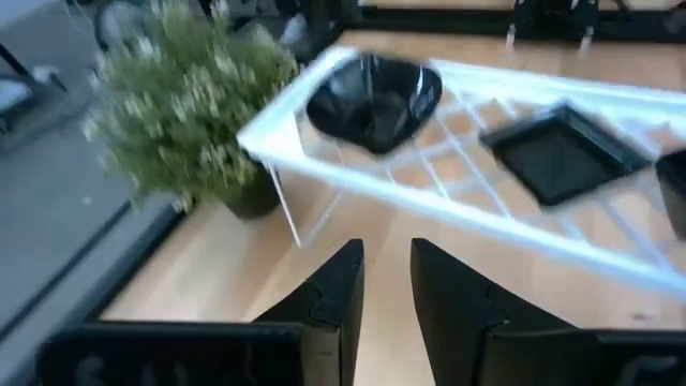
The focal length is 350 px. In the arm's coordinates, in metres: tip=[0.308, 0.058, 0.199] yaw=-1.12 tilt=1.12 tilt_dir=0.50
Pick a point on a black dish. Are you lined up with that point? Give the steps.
Black dish: at (668, 164)
Going straight down, the gripper lands: below the image
Offset right in the image ~ 0.129 m
Offset up in the image ~ 0.052 m
Image right, in the arm's axes = (cos(yaw), sin(yaw)) = (cos(-1.12), sin(-1.12)) = (0.436, -0.900)
Image up, in the arm's axes = (-sin(yaw), cos(yaw)) = (0.900, 0.436)
Move = offset right * image right + offset up * image up = 0.129 * (0.436, -0.900) + 0.052 * (0.900, 0.436) = (0.103, -0.093) m
Target = tip + move = (0.308, 0.058) + (0.103, -0.093) = (0.411, -0.035) m
Length of the move = sqrt(0.103**2 + (-0.093)**2) = 0.139 m
Lined up (within 0.02 m)? 0.139 >= 0.02, so no
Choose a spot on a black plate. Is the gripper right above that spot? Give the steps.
Black plate: at (372, 103)
Going straight down, the gripper lands: below the image
Offset right in the image ~ 0.004 m
Offset up in the image ~ 0.150 m
Image right, in the arm's axes = (cos(yaw), sin(yaw)) = (cos(-1.12), sin(-1.12)) = (0.436, -0.900)
Image up, in the arm's axes = (-sin(yaw), cos(yaw)) = (0.900, 0.436)
Move = offset right * image right + offset up * image up = 0.004 * (0.436, -0.900) + 0.150 * (0.900, 0.436) = (0.137, 0.062) m
Target = tip + move = (0.308, 0.058) + (0.137, 0.062) = (0.445, 0.120) m
Length of the move = sqrt(0.137**2 + 0.062**2) = 0.150 m
Lined up (within 0.02 m)? 0.150 >= 0.02, so no
